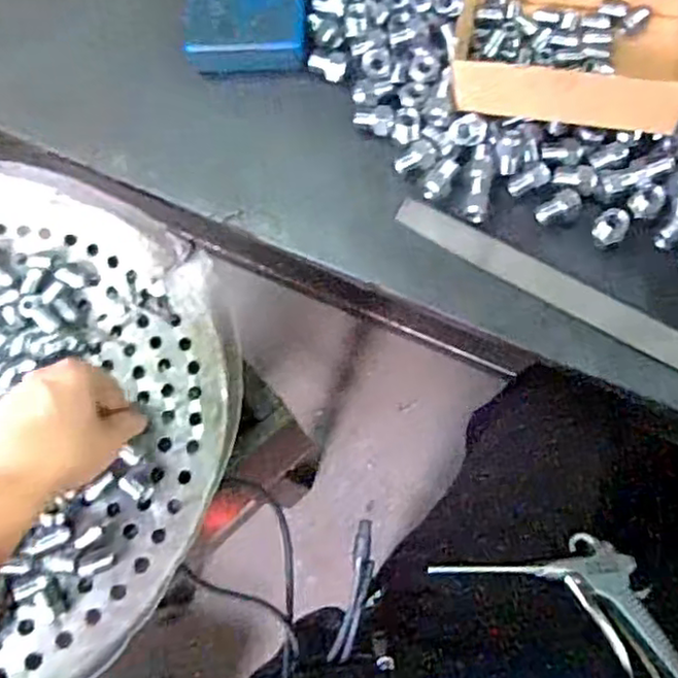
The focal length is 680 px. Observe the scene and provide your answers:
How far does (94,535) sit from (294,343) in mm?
627

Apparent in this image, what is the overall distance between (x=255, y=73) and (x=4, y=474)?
329mm

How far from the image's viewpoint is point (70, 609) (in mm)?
486

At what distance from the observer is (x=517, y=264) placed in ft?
1.527

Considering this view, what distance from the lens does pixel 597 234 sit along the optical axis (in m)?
0.455

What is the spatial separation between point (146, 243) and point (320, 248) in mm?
137

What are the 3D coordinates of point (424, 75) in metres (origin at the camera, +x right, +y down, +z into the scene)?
(0.064, -0.198, 0.487)

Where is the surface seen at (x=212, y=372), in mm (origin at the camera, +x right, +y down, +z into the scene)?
(-89, 22, 525)

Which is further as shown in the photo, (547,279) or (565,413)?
(565,413)

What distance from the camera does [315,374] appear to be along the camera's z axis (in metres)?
1.123

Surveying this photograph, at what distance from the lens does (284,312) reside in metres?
1.085

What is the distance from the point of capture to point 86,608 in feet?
1.598

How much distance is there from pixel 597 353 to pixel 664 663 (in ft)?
0.796

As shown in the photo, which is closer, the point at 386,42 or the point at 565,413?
the point at 386,42

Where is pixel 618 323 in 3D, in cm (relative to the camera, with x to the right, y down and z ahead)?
(19.5, -1.2, 45.2)

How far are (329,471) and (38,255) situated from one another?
0.577 metres

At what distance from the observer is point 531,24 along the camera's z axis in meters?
0.470

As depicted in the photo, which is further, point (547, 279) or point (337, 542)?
point (337, 542)

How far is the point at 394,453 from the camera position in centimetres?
102.7

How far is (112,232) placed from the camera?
1.797ft

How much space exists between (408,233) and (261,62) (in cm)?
17.8

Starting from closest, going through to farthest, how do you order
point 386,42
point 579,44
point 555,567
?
point 579,44 → point 386,42 → point 555,567

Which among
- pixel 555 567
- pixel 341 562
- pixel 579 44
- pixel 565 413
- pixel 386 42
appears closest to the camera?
pixel 579 44
